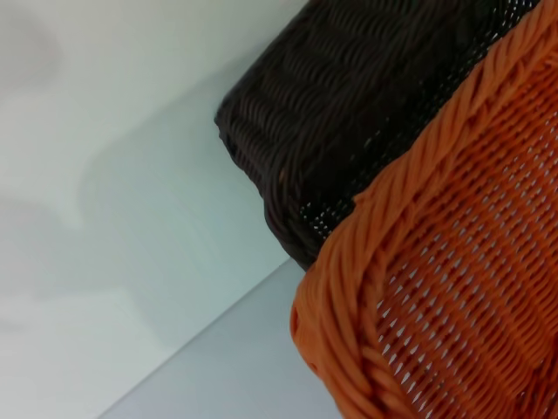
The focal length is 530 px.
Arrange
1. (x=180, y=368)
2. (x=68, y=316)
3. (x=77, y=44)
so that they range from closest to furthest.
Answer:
1. (x=77, y=44)
2. (x=68, y=316)
3. (x=180, y=368)

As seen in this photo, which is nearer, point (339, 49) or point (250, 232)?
point (339, 49)

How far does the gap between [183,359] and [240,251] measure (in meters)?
0.108

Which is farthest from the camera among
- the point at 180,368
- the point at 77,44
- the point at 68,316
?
the point at 180,368

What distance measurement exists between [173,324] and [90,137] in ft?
0.611

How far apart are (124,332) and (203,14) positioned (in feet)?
0.756

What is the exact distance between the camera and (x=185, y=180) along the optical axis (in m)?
0.344

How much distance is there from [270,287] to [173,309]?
97 millimetres

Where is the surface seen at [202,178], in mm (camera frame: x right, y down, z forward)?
(-55, -22, 353)

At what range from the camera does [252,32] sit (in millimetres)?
315

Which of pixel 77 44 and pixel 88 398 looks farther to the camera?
pixel 88 398

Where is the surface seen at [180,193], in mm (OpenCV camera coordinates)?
(-69, -11, 347)

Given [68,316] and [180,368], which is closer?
[68,316]

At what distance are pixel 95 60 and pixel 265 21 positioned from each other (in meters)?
0.105

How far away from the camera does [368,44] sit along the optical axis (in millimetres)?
275

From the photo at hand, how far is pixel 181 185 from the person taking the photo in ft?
1.130

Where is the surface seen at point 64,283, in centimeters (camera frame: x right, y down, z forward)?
(-13.6, 4.5, 32.8)

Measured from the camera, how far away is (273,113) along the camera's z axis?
0.292m

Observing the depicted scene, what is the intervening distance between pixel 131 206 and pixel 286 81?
0.122 meters

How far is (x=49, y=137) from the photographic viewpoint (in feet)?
0.889

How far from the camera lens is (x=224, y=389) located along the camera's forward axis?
43.7 centimetres

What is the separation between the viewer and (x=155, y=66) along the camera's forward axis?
28.7cm

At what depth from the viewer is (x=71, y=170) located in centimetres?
28.9
